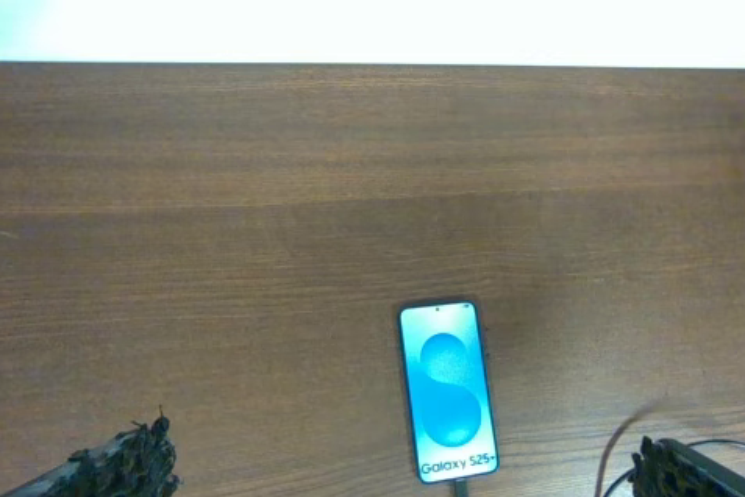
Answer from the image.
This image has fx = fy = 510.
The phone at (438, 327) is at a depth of forty-eight centimetres.
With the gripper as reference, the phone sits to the right.
